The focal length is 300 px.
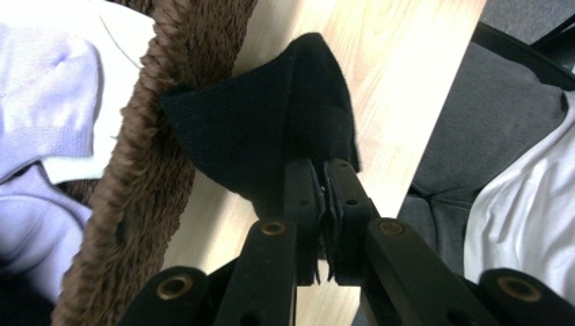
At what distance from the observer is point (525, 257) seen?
0.960 feet

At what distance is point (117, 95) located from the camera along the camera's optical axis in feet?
0.540

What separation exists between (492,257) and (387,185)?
182mm

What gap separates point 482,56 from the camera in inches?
13.15

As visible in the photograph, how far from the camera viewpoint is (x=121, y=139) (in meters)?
0.079

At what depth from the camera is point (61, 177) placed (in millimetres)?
175

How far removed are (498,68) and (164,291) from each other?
0.402 m

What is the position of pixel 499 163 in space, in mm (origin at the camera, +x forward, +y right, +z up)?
(329, 239, 0)

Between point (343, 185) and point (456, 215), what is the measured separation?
0.322 metres

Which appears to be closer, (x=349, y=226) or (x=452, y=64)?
(x=349, y=226)

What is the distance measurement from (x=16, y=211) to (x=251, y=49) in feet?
0.569

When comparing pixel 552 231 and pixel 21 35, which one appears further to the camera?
pixel 552 231

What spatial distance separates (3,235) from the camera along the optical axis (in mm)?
171

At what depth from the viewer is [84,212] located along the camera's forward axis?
7.10 inches

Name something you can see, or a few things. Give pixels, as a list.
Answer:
- sock [265,122]

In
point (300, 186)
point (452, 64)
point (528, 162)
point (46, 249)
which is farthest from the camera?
point (528, 162)

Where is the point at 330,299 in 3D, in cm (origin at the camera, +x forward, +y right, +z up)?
(23.2, 3.4, -10.7)

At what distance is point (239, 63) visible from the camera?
0.654ft
